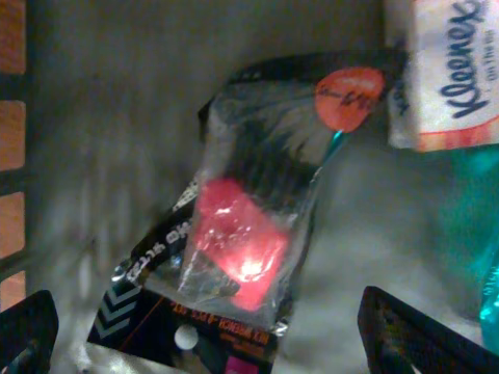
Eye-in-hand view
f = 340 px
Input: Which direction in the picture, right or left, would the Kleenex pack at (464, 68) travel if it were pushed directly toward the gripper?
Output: left
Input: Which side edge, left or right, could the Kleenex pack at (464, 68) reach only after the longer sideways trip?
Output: left
